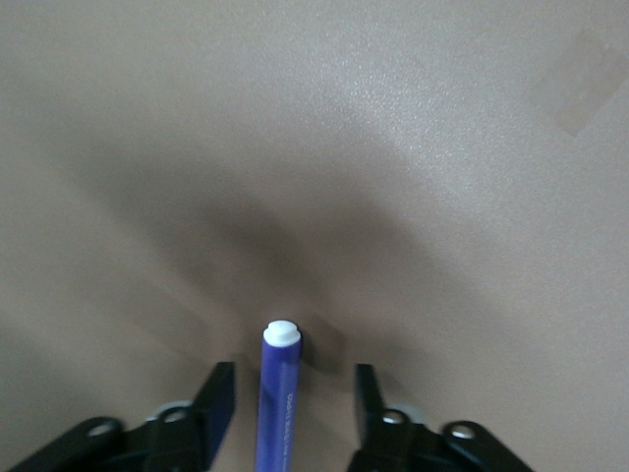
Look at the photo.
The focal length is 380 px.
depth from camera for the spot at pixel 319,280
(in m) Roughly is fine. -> About 0.15 metres.
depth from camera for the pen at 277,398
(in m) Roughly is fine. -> About 0.15 metres.
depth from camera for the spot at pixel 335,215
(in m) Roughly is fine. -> About 0.15 metres.
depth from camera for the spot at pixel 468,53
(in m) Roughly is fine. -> About 0.13 metres.
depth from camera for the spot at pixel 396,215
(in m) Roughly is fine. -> About 0.15 metres.
